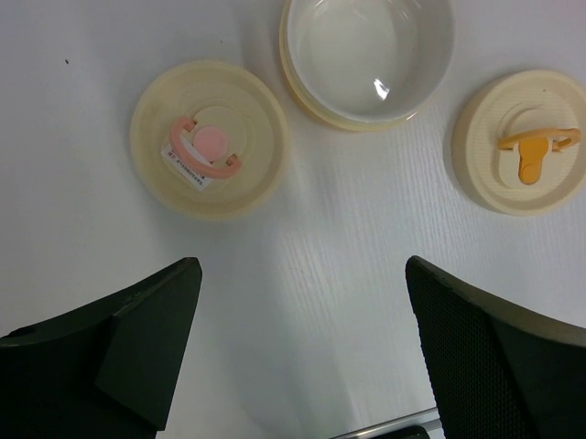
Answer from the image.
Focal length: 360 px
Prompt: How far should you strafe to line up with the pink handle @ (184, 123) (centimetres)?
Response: 8 centimetres left

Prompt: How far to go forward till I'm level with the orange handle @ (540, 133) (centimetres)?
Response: 13 centimetres

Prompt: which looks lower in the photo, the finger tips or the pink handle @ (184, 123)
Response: the finger tips

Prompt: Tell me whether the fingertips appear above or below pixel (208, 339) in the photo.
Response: above

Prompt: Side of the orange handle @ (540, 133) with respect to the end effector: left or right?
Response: right

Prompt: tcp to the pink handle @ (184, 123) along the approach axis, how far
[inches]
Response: 5 inches

